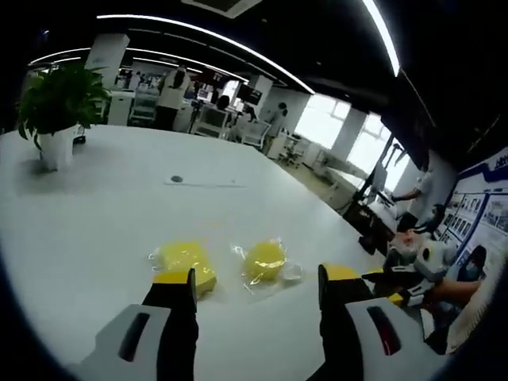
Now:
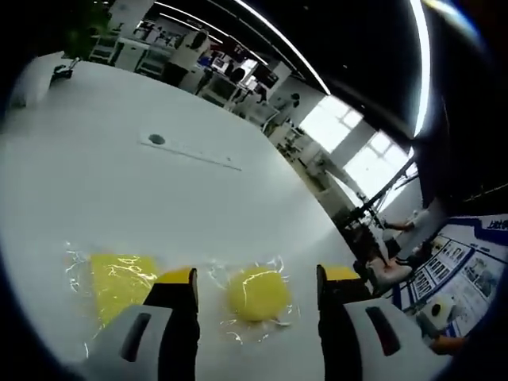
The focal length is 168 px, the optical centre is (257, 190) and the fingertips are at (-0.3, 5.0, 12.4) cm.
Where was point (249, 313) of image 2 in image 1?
[262, 272]
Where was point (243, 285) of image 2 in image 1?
[255, 255]
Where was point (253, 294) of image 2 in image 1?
[263, 261]
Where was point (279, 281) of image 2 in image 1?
[281, 251]
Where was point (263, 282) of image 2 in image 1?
[269, 252]
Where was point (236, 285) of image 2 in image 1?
[251, 255]
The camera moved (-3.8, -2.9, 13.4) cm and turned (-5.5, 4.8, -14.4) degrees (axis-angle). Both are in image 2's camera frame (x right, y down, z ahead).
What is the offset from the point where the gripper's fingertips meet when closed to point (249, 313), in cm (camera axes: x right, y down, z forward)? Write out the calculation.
In image 1: (262, 272)
Lens distortion: too large to triangulate
Depth by eye ~ 16.2 cm
Right of the camera ~ -0.9 cm
Down from the camera ~ 14.8 cm
From the fingertips = (right, down, depth) - fingertips = (-0.9, 14.8, 16.2) - (-0.3, 5.0, 12.4) = (-0.6, 9.8, 3.8) cm
Between the fingers? no
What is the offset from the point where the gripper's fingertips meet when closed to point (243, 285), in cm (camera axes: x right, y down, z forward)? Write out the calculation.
In image 1: (255, 255)
Lens distortion: too large to triangulate
Depth by eye ~ 18.0 cm
Right of the camera ~ -1.7 cm
Down from the camera ~ 11.4 cm
From the fingertips = (right, down, depth) - fingertips = (-1.7, 11.4, 18.0) - (-0.3, 5.0, 12.4) = (-1.4, 6.4, 5.6) cm
Between the fingers? no
